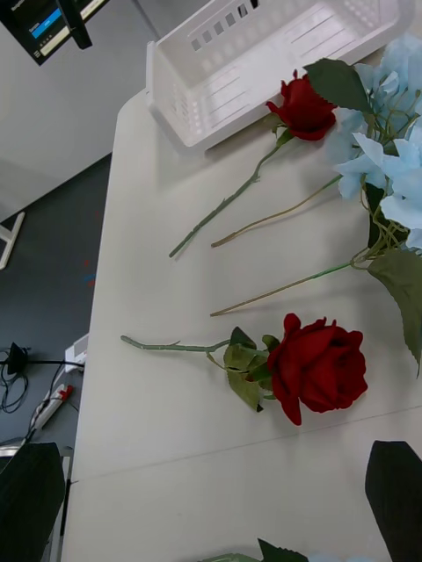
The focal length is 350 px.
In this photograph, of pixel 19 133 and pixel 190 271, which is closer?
pixel 190 271

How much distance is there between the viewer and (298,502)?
27.2 centimetres

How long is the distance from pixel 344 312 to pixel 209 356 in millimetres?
140

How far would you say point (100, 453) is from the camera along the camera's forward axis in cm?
39.7

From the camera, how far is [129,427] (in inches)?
15.46

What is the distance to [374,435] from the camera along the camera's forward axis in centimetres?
26.7

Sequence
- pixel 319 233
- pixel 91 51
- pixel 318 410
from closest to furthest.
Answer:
pixel 318 410, pixel 319 233, pixel 91 51

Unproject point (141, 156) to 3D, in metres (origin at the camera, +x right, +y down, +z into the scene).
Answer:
(-0.134, -0.258, 0.707)

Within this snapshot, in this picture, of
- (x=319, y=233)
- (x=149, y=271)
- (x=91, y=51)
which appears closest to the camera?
(x=319, y=233)

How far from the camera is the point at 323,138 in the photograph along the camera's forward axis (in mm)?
457

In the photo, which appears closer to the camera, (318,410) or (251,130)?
(318,410)

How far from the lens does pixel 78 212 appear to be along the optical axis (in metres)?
2.391

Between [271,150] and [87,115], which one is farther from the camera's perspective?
[87,115]

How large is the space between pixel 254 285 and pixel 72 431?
1404mm

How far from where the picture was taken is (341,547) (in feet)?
0.805

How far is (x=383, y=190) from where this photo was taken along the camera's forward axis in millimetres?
293

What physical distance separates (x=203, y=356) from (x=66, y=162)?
2.633 meters

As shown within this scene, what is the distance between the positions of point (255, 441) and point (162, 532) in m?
0.122

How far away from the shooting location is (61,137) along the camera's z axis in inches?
94.42

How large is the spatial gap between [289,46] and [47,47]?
134.3cm

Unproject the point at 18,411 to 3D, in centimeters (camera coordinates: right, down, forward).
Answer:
(-93.7, 64.4, 170.3)

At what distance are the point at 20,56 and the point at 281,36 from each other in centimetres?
196.6

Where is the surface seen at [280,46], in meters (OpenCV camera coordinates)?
(0.133, -0.422, 0.612)
